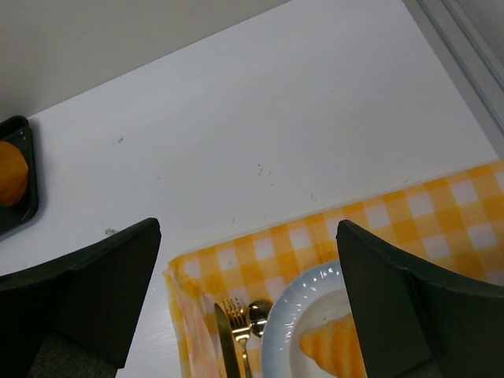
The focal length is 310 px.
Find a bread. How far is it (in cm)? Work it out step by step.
Pixel: (12, 163)
Edges: (14, 146), (14, 204)
Apparent size = 204 - 146 = 58 px
Actual size ≈ 10.4 cm
Distance = focal length * actual size / apparent size = 310 * 10.4 / 58 = 55.6 cm
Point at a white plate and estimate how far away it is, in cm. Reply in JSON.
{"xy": [313, 299], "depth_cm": 35.3}
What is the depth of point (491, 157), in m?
0.380
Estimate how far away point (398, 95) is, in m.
0.436
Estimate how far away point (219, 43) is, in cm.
55.4
